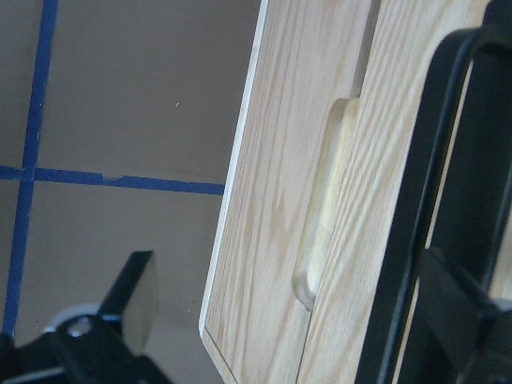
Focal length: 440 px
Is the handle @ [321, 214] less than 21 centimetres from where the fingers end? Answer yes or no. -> yes
